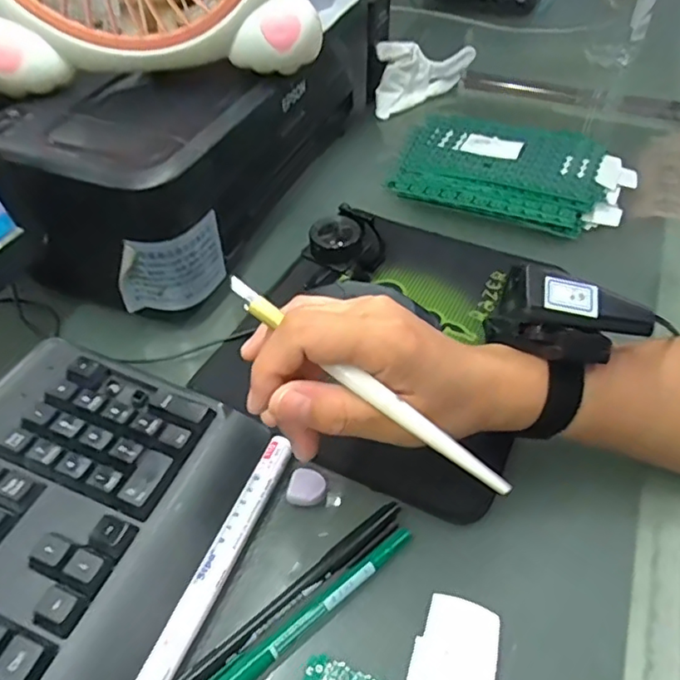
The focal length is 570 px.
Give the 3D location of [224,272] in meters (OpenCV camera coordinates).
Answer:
(-0.090, -0.053, 0.443)

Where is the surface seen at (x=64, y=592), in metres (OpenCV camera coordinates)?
(-0.128, 0.117, 0.265)

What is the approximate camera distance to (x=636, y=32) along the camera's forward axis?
2.485 ft

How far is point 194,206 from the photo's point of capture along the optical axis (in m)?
0.393

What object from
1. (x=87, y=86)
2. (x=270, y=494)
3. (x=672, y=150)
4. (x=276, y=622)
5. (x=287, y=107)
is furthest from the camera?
(x=672, y=150)

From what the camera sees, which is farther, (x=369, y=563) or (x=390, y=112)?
(x=390, y=112)

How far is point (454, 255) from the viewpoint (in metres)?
0.500

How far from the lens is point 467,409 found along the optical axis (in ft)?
0.888

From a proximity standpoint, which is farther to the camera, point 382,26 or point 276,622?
point 382,26

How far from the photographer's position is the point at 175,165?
1.213 feet

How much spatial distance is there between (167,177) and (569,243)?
13.08 inches

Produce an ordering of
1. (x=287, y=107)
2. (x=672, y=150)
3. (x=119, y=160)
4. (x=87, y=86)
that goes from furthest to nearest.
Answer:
1. (x=672, y=150)
2. (x=287, y=107)
3. (x=87, y=86)
4. (x=119, y=160)

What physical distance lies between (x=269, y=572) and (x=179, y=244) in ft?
0.718

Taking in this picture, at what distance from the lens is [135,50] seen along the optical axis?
409 mm

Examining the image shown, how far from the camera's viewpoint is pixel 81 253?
413 mm

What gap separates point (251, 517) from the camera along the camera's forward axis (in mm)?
312

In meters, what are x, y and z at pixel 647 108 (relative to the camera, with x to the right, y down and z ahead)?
(0.371, -0.279, 0.687)

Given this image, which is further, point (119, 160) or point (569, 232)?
point (569, 232)

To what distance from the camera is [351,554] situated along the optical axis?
0.300 m

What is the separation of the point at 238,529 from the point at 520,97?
2.199ft

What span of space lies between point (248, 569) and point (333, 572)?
4.6cm

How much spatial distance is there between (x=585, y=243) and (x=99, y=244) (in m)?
0.393
